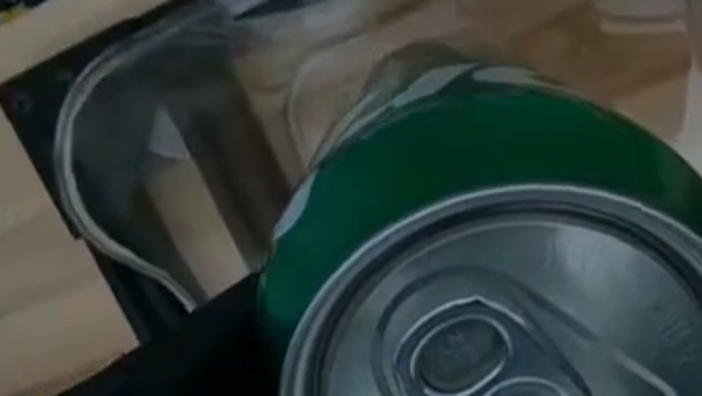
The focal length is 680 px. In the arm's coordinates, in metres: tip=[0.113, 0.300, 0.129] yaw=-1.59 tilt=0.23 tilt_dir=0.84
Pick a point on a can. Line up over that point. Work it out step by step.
Can: at (503, 328)
Where the gripper would land: (475, 305)
Error right in the image ≈ 0.006 m
Error up in the image ≈ 0.010 m, ignoring height (the point only appears below the landing spot because of the viewpoint)
Image right, in the arm's axes = (cos(yaw), sin(yaw)) = (cos(-1.59), sin(-1.59)) = (-0.019, -1.000)
Image up, in the arm's axes = (-sin(yaw), cos(yaw)) = (1.000, -0.019)
Move = error right × image right + error up × image up = 0.006 × (-0.019, -1.000) + 0.010 × (1.000, -0.019) = (0.010, -0.006) m
Goal = tip + move = (0.113, 0.300) + (0.010, -0.006) = (0.123, 0.294) m
Length of the move = √(0.010² + (-0.006)²) = 0.012 m
Lined up already (within 0.02 m)? 0.012 < 0.02, so yes
